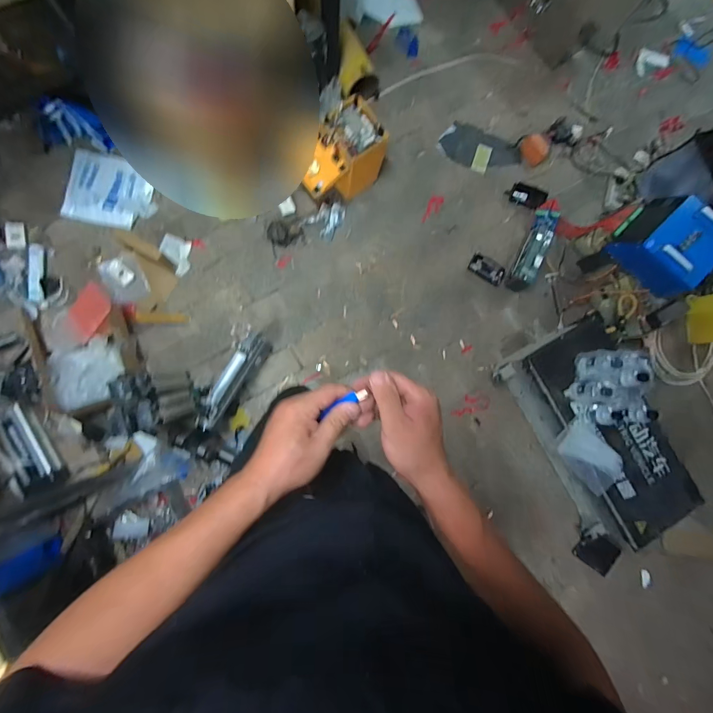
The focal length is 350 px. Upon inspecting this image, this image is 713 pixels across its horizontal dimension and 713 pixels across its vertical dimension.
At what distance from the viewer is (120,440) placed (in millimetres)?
1334

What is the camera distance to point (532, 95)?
1631mm

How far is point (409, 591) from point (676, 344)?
1935 millimetres

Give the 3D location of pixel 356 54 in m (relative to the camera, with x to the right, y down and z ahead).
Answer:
(0.001, -1.214, 1.421)

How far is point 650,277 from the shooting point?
4.413 ft

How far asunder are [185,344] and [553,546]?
1.713 metres

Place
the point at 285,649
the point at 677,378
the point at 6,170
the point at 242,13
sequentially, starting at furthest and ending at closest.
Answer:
the point at 677,378, the point at 6,170, the point at 242,13, the point at 285,649

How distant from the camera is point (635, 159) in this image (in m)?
1.707

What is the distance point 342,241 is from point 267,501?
4.262 ft

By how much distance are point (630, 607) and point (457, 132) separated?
2.188 metres

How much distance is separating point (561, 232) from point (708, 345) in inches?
32.70

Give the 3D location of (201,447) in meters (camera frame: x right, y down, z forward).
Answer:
(-0.519, 0.306, 1.188)

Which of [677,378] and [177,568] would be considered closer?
[177,568]

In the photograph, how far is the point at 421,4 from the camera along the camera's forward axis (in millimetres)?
1682

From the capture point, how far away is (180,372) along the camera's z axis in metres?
1.370

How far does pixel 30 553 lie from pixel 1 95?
5.671ft

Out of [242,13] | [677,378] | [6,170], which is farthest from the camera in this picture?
[677,378]

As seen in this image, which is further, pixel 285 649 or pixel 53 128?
pixel 53 128

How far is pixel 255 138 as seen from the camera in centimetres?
133.7

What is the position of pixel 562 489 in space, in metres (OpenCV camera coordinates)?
(0.837, 0.541, 1.437)

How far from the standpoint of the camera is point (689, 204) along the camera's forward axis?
1215mm

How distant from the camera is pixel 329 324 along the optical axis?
1.465 metres

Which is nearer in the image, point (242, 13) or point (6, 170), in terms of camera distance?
point (242, 13)
